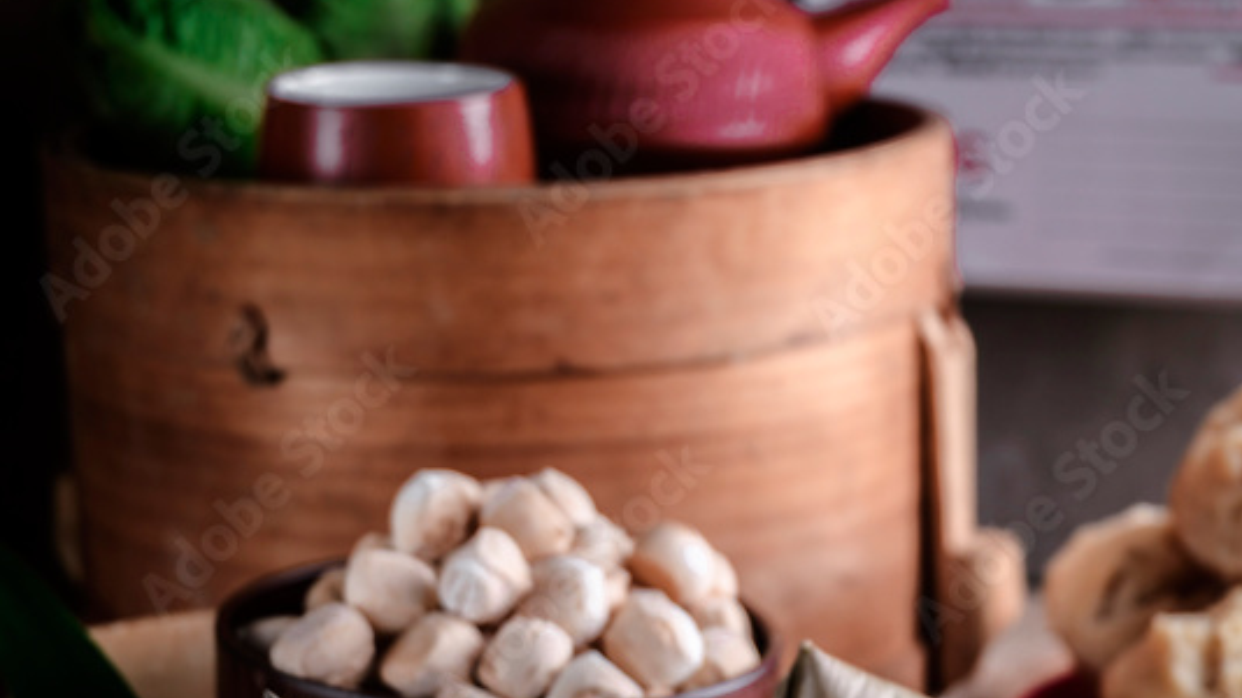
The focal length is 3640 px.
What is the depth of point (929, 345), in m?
1.080
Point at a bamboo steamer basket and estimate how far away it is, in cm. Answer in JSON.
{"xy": [543, 368], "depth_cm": 99.3}
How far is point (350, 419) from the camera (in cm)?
99.3
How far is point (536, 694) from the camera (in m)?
0.855
